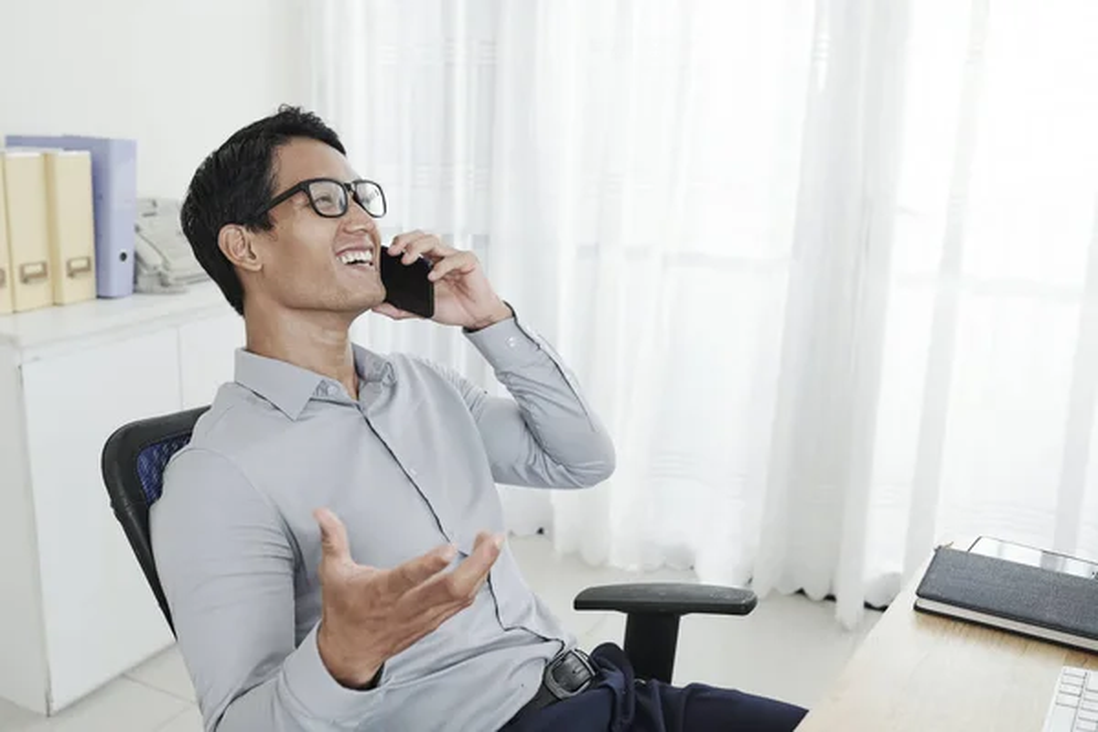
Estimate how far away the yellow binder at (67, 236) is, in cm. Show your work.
Opposite edges: (67, 150), (74, 303)
Actual size ≈ 33.3 cm
Size in the image = √((74 − 67)² + (303 − 150)²) = 153 px
Focal length ≈ 1110 px
Depth = focal length × actual size ÷ size in the image = 1110 × 33.3 ÷ 153 = 241.6 cm
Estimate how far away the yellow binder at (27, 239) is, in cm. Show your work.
Opposite edges: (21, 149), (32, 309)
Actual size ≈ 33.7 cm
Size in the image = √((32 − 21)² + (309 − 149)²) = 160 px
Depth = focal length × actual size ÷ size in the image = 1110 × 33.7 ÷ 160 = 233.8 cm
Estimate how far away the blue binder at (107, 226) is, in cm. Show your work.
Opposite edges: (101, 137), (101, 298)
Actual size ≈ 36.1 cm
Size in the image = 298 − 137 = 161 px
Depth = focal length × actual size ÷ size in the image = 1110 × 36.1 ÷ 161 = 248.9 cm
